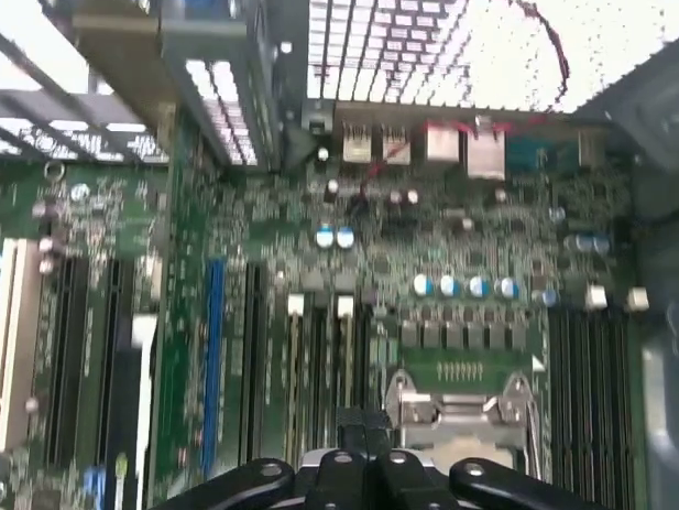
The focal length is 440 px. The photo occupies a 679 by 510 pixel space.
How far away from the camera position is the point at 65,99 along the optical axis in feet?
0.456

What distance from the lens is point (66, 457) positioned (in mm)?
185

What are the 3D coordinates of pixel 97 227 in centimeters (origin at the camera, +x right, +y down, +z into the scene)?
(-11.2, -1.3, 19.9)

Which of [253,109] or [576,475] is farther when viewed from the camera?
[576,475]

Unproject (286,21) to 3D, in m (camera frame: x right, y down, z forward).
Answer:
(-0.015, -0.066, 0.124)

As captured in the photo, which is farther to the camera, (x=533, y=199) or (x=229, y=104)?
(x=533, y=199)

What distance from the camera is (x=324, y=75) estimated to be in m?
0.156

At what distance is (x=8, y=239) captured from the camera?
0.182 metres

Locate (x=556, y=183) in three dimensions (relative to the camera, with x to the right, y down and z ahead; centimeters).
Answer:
(10.9, -3.6, 22.0)

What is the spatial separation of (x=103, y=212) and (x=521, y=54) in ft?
0.601

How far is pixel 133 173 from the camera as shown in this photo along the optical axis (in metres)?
0.203

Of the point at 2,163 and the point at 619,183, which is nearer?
the point at 2,163

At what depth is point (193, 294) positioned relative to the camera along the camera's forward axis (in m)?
0.158

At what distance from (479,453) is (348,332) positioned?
76 mm

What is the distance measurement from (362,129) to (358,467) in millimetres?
141

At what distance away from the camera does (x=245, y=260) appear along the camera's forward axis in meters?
0.202

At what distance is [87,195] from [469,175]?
0.568 feet

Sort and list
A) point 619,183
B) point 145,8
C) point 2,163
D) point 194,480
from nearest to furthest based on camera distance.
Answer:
point 145,8 → point 194,480 → point 2,163 → point 619,183

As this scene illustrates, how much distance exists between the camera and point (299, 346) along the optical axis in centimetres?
19.7

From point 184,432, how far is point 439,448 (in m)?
0.110

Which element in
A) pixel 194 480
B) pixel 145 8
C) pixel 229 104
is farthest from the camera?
pixel 194 480

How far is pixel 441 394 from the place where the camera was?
7.83 inches

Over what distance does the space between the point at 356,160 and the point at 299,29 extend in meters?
0.075
